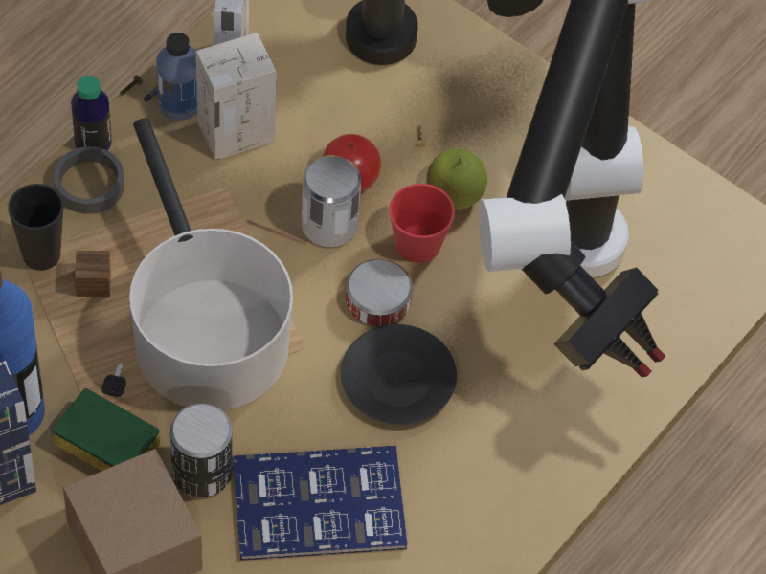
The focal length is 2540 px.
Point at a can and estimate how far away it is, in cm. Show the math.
Location: (378, 292)
Edges: (346, 292), (412, 292)
Size in pixels = 412 − 346 = 66 px
Physical size ≈ 8.4 cm
Distance from the camera = focal length × physical size / size in pixels = 2540 × 8.4 / 66 = 323.3 cm
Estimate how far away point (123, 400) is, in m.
3.167
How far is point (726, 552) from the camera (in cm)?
413.5
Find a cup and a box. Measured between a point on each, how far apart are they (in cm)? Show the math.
Cup: at (420, 221), depth ≈ 332.0 cm
Box: at (133, 520), depth ≈ 297.7 cm
Offset in the image plane ≈ 49.6 cm
Depth offset = 332.0 − 297.7 = 34.3 cm
Straight-line distance = √(offset in the image plane² + depth offset²) = √(49.6² + 34.3²) = 60.3 cm
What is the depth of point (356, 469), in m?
3.119
